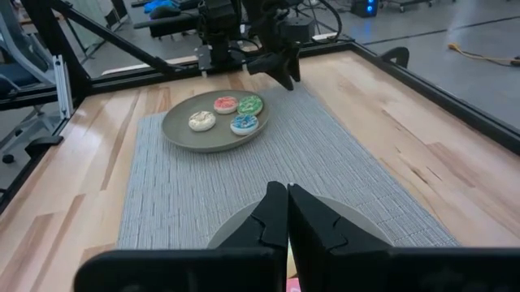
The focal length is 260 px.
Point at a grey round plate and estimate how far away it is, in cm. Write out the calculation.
Position in the image: (215, 140)
Endpoints: (163, 130), (268, 112)
Apparent span = sqrt((268 - 163)**2 + (130 - 112)**2) = 107 px
Actual span ~ 19.6 cm
Distance = focal length * actual span / apparent span = 260 * 19.6 / 107 = 47.6 cm
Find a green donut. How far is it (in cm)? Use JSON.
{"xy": [249, 104], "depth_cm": 52.1}
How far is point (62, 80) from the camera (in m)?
0.59
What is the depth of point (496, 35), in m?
3.12
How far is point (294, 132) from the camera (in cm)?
45.5
